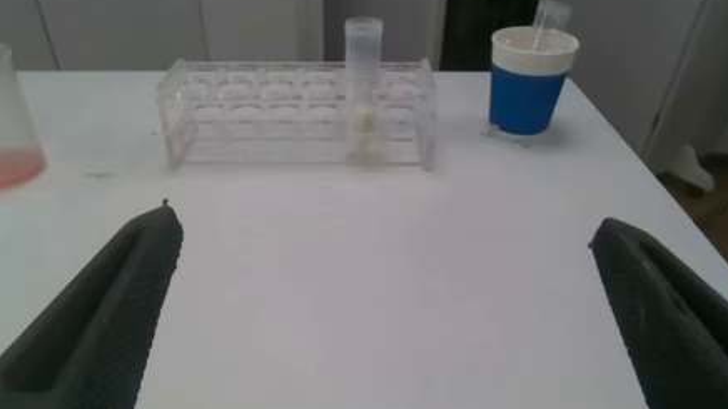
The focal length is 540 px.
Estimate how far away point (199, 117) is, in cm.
48.1
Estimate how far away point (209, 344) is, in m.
0.327
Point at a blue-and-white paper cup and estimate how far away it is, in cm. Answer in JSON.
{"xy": [530, 67], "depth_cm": 48.1}
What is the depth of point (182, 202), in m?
0.445
